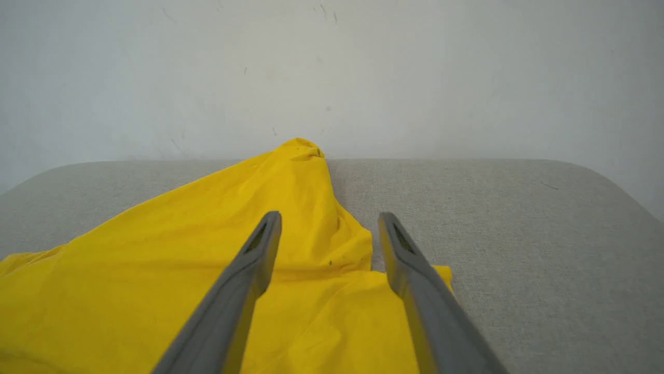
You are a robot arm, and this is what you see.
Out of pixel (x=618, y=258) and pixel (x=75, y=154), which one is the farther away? pixel (x=75, y=154)
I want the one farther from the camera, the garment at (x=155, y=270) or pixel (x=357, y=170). pixel (x=357, y=170)
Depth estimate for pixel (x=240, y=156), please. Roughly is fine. 62 cm
